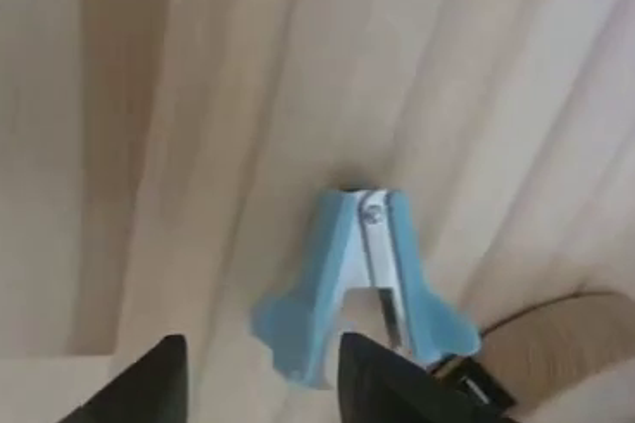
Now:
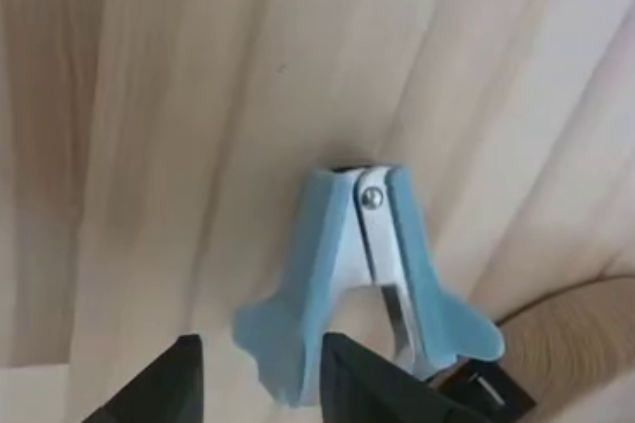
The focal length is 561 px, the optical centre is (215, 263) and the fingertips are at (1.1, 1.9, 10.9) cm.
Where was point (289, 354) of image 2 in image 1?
[299, 343]
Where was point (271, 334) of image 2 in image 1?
[284, 325]
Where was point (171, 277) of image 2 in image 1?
[202, 277]
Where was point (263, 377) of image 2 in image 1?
[276, 363]
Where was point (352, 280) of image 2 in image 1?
[354, 283]
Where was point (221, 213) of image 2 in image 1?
[246, 223]
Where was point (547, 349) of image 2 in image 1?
[527, 356]
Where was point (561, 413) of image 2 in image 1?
[537, 412]
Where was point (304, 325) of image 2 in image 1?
[313, 319]
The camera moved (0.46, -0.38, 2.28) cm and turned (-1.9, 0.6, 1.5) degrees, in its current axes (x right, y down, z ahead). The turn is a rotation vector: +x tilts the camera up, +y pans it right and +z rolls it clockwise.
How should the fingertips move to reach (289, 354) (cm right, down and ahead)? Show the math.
Match in image 1: (299, 343)
Lens distortion: small
Without the rotation = (299, 343) rotated by (1.9, -0.6, -1.5) degrees = (294, 322)
Disparity in y = 322 − 354 = -32 px
Pixels from centre = 322 − 263 = 59 px
Depth = (focal length × move down − pixels from centre × move ahead) ÷ disparity = (561 × (-0.38) − 59 × 2.28) ÷ (-32) = (-213.18 − 134.52) ÷ (-32) = -347.7 ÷ (-32) = 10.9 cm
Right of the camera = (x − centre x) × depth ÷ focal length = (289 − 215) × 10.9 ÷ 561 = 1.4 cm
Down from the camera = (y − centre y) × depth ÷ focal length = (354 − 263) × 10.9 ÷ 561 = 1.8 cm
From the fingertips = (right, down, depth) − fingertips = (1.4, 1.8, 10.9) − (1.1, 1.9, 10.9) = (0.3, -0.1, 0.0) cm
Would closing now pinch that exact spot? yes
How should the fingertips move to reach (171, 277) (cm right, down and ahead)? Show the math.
Match in image 1: (202, 277)
Lens distortion: small
Without the rotation = (202, 277) rotated by (1.9, -0.6, -1.5) degrees = (196, 259)
Disparity in x = 196 − 171 = 25 px
Pixels from centre = 196 − 215 = -19 px
Depth = (focal length × move right − pixels from centre × move ahead) ÷ disparity = (561 × 0.46 − (-19) × 2.28) ÷ 25 = (258.06 − (-43.32)) ÷ 25 = 301.38 ÷ 25 = 12.1 cm
Right of the camera = (x − centre x) × depth ÷ focal length = (171 − 215) × 12.1 ÷ 561 = -0.9 cm
Down from the camera = (y − centre y) × depth ÷ focal length = (277 − 263) × 12.1 ÷ 561 = 0.3 cm
From the fingertips = (right, down, depth) − fingertips = (-0.9, 0.3, 12.1) − (1.1, 1.9, 10.9) = (-2.0, -1.6, 1.2) cm
Would closing now pinch that exact spot? no
